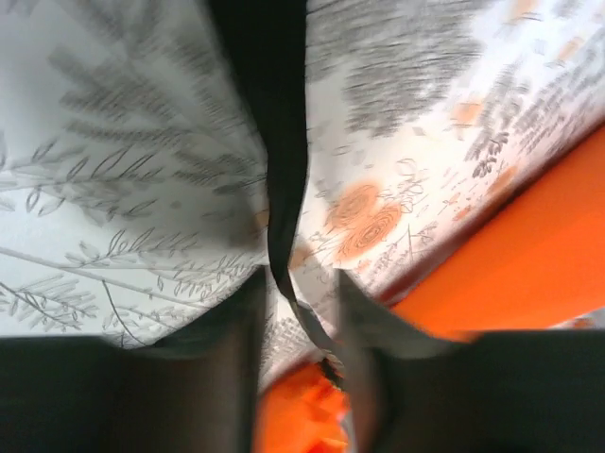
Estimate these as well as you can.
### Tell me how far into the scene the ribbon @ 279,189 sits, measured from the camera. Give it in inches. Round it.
Approximately 5 in.

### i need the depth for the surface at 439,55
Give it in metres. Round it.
Its depth is about 0.12 m.

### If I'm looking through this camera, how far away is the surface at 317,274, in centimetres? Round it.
The surface at 317,274 sits about 21 cm away.

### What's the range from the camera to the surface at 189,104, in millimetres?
Looks like 84 mm.

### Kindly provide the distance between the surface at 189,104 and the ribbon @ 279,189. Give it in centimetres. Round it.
approx 5 cm

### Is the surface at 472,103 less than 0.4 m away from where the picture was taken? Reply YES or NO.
YES

